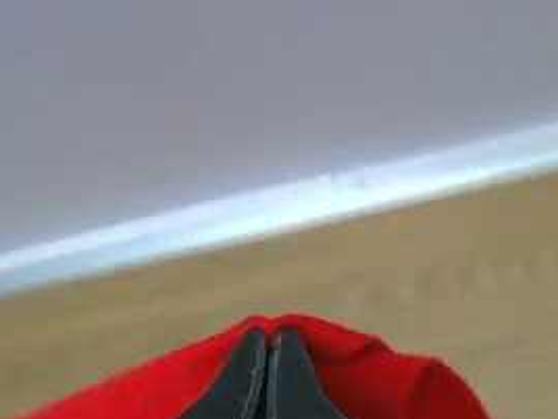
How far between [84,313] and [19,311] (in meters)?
0.071

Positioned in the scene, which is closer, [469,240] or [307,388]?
[307,388]

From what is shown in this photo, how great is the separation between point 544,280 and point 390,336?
10.2 centimetres

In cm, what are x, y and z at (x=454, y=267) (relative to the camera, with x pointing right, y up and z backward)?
(11.2, -3.7, -51.5)

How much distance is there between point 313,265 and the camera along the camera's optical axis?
22.22 inches

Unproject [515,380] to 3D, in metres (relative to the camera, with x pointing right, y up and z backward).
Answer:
(0.139, -0.100, -0.472)

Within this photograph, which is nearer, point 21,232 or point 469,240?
point 469,240

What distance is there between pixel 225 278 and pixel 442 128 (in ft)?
0.619

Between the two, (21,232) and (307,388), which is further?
(21,232)

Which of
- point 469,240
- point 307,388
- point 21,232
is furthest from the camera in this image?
point 21,232

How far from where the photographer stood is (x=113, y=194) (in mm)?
614

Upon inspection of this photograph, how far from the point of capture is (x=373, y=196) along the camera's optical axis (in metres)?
0.562

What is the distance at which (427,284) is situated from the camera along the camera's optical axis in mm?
519

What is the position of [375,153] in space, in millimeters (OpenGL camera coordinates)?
(67, 38, -561)

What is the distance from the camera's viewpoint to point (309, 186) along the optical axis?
1.930 feet

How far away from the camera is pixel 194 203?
62.4 centimetres

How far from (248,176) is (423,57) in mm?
174

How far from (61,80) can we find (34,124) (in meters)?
0.055

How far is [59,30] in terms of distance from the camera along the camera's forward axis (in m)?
0.437

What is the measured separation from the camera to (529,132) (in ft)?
1.718

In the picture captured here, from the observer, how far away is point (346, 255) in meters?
0.556

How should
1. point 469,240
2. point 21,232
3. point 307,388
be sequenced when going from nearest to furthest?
point 307,388
point 469,240
point 21,232

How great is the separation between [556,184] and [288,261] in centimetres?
18.9
